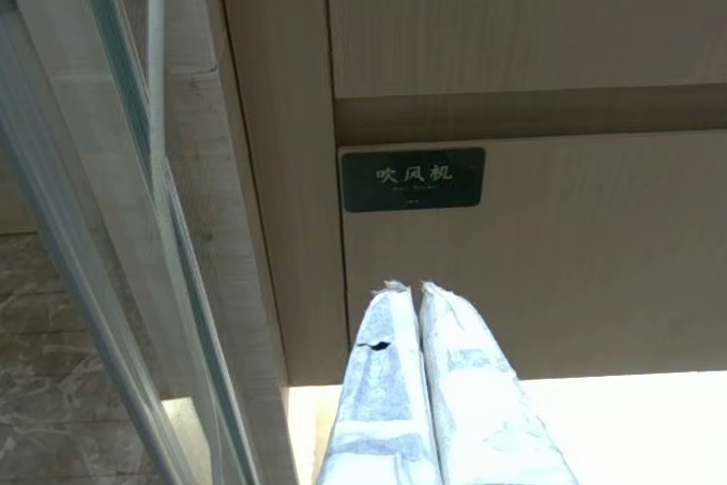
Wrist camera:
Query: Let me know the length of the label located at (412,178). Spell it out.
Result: one hundred one millimetres
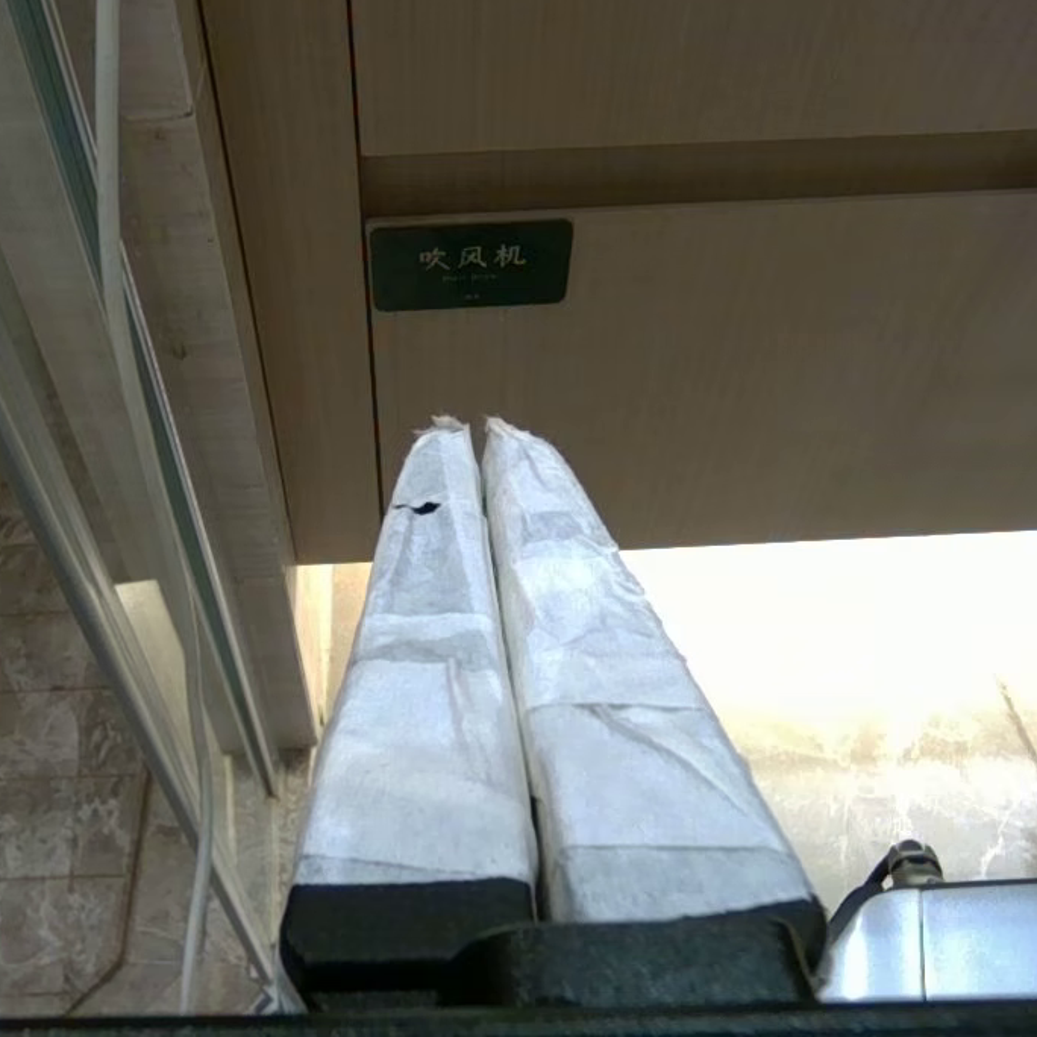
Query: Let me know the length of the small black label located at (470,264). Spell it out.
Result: one hundred one millimetres
